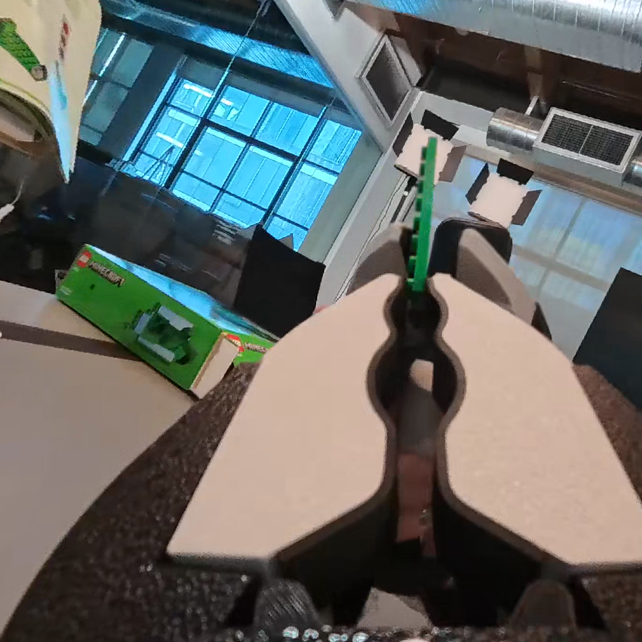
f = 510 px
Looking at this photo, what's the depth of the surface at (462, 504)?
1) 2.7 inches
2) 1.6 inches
1)
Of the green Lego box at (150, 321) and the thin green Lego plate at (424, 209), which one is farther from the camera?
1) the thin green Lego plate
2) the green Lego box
2)
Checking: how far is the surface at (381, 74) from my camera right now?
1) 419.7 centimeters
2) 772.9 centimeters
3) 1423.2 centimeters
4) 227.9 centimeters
1)
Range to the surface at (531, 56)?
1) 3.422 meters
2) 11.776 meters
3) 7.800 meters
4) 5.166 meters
1)
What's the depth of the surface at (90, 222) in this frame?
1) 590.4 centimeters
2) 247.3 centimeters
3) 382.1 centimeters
3)
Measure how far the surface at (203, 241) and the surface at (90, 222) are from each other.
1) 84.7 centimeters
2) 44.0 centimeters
1)
